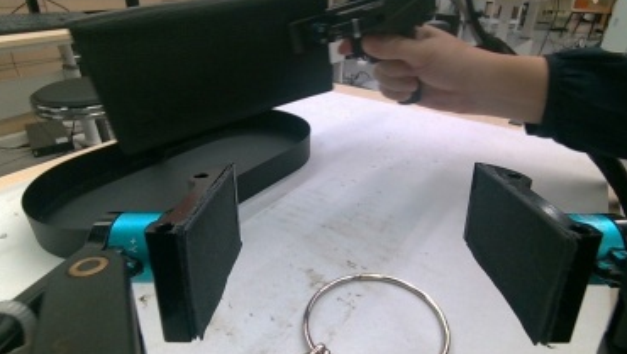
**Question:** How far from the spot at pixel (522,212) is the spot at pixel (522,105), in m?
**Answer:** Approximately 0.324 m.

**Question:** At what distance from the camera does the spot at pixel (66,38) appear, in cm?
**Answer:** The spot at pixel (66,38) sits about 130.7 cm away.

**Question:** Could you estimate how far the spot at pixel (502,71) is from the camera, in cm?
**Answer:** Around 34.3 cm.

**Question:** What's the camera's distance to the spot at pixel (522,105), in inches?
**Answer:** It's roughly 13.9 in from the lens.

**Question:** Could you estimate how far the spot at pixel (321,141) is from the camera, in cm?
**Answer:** Estimated at 47.2 cm.

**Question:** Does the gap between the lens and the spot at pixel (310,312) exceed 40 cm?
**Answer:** No.

